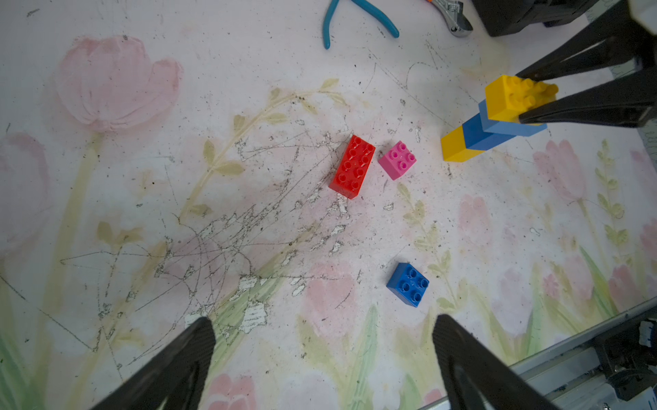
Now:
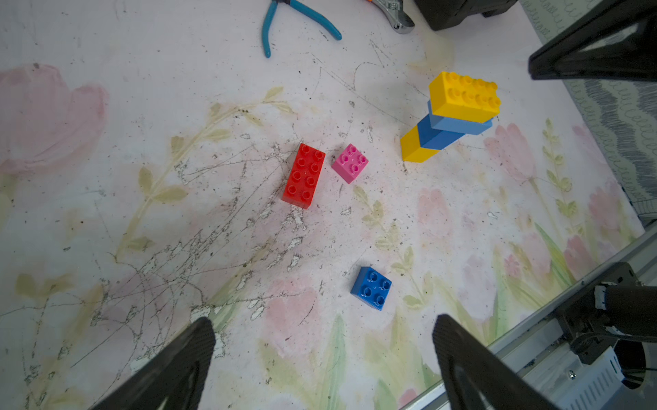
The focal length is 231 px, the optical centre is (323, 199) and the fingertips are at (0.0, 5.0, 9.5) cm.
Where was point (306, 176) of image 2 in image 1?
[356, 167]
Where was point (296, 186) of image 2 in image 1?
[346, 175]
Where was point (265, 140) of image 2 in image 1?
[317, 128]
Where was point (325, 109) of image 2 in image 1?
[376, 105]
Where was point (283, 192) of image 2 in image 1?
[332, 180]
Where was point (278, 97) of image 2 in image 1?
[333, 88]
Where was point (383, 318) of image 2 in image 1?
[416, 316]
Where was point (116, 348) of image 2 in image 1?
[173, 300]
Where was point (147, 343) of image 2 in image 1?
[200, 301]
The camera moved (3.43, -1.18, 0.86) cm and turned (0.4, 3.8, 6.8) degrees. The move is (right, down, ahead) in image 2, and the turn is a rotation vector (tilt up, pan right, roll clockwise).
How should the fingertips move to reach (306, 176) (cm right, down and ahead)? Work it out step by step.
Match in image 1: (356, 167)
Lens distortion: small
Corrected for the turn = (356, 167) rotated by (-0.4, -3.8, -6.8) degrees = (337, 166)
Parallax in x = 337 − 306 = 31 px
Pixels from centre = 337 − 323 = 14 px
Depth = (focal length × move right − pixels from centre × move ahead) / parallax = (231 × 3.43 − 14 × 0.86) / 31 = (792.33 − 12.04) / 31 = 780.29 / 31 = 25.2 cm
Right of the camera = (x − centre x) × depth / focal length = (306 − 323) × 25.2 / 231 = -1.9 cm
Down from the camera = (y − centre y) × depth / focal length = (176 − 199) × 25.2 / 231 = -2.5 cm
Offset = (right, down, depth) − fingertips = (-1.9, -2.5, 25.2) − (0.0, 5.0, 9.5) = (-1.9, -7.5, 15.7) cm
Is that point where the fingertips would close? no
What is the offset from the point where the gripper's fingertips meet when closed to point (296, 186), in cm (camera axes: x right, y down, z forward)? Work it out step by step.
Match in image 1: (346, 175)
Lens distortion: small
Corrected for the turn = (346, 175) rotated by (-0.4, -3.8, -6.8) degrees = (328, 175)
Parallax in x = 328 − 296 = 32 px
Pixels from centre = 328 − 323 = 5 px
Depth = (focal length × move right − pixels from centre × move ahead) / parallax = (231 × 3.43 − 5 × 0.86) / 32 = (792.33 − 4.3) / 32 = 788.03 / 32 = 24.6 cm
Right of the camera = (x − centre x) × depth / focal length = (296 − 323) × 24.6 / 231 = -2.9 cm
Down from the camera = (y − centre y) × depth / focal length = (186 − 199) × 24.6 / 231 = -1.4 cm
Offset = (right, down, depth) − fingertips = (-2.9, -1.4, 24.6) − (0.0, 5.0, 9.5) = (-2.9, -6.4, 15.1) cm
Is that point where the fingertips would close? no
